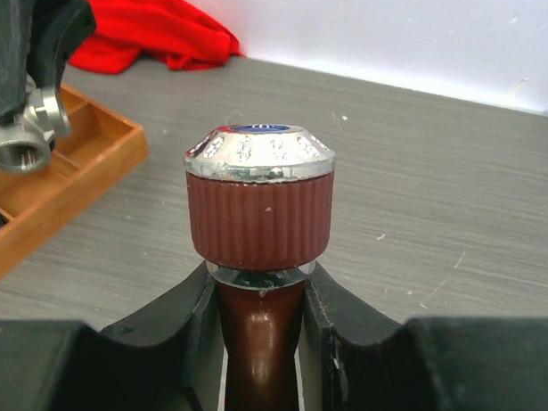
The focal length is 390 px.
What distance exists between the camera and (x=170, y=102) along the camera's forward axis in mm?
565

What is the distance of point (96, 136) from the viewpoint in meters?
0.505

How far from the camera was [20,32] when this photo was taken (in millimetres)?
181

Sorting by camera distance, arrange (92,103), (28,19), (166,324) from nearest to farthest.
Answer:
(166,324) → (28,19) → (92,103)

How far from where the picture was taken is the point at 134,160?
0.478 m

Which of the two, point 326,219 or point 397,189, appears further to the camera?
point 397,189

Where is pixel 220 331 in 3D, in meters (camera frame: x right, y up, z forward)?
(-0.015, -0.035, 0.108)

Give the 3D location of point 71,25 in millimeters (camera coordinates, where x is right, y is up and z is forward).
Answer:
(-126, 112, 238)

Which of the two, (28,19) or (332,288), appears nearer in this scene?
(332,288)

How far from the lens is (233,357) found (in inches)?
4.18

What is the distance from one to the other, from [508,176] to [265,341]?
1.776 ft

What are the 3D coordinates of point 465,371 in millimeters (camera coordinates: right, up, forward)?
(16, -14, 31)

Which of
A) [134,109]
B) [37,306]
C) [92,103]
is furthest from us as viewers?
[134,109]

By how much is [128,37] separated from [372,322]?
0.620 m

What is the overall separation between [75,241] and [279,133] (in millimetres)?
388

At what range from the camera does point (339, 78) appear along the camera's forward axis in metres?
0.635

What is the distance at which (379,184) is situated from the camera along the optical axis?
19.76 inches

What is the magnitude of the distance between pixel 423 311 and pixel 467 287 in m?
0.063

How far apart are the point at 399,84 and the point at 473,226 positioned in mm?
288

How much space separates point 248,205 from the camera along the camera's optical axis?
8.9cm

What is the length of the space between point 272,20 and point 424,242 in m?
0.416

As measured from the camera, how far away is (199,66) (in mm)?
619
